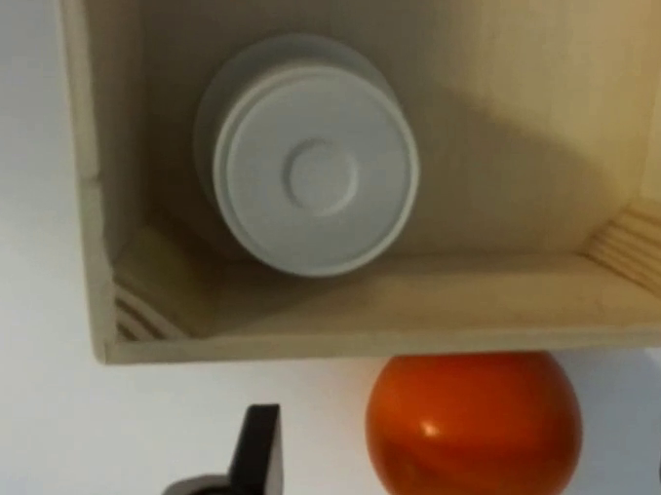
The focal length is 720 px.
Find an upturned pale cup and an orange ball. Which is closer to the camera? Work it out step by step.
Upturned pale cup: at (318, 169), depth ≈ 11.8 cm
Orange ball: at (474, 461), depth ≈ 15.5 cm
Depths: 11.8 < 15.5
Closer to the camera: upturned pale cup
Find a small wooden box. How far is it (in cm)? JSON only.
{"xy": [447, 346], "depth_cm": 13.3}
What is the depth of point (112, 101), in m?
0.12
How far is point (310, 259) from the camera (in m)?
0.12
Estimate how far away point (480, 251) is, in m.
0.18
